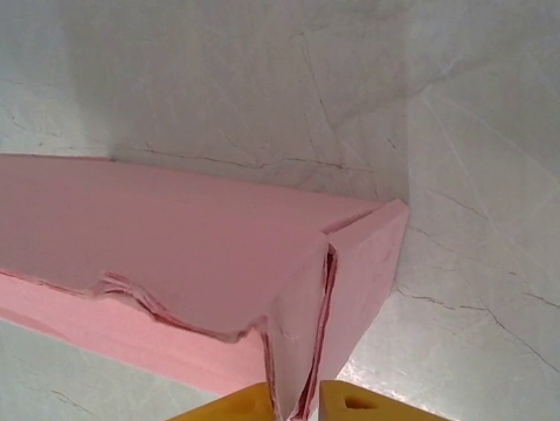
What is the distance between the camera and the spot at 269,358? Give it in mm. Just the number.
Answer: 82
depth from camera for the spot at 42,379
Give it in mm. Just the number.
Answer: 280
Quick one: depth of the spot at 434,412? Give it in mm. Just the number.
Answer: 189
